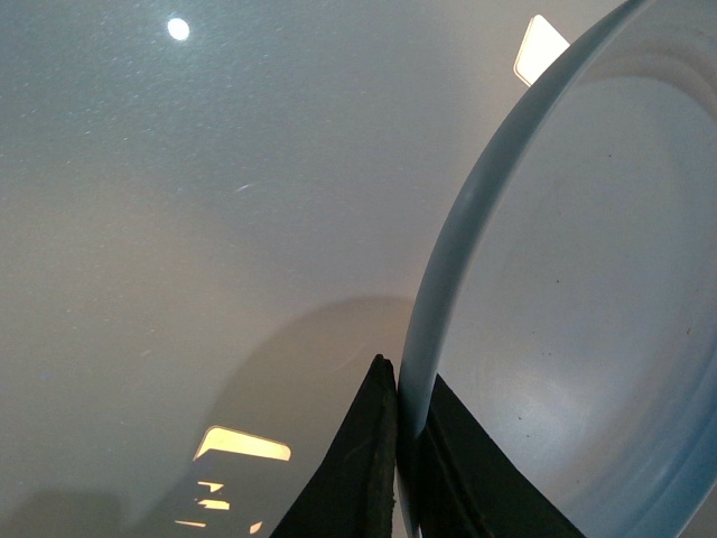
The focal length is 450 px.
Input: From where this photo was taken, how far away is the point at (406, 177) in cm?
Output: 29.1 cm
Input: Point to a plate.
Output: (583, 281)
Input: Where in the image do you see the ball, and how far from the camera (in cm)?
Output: Not in the image
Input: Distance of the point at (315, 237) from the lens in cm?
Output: 25.8 cm
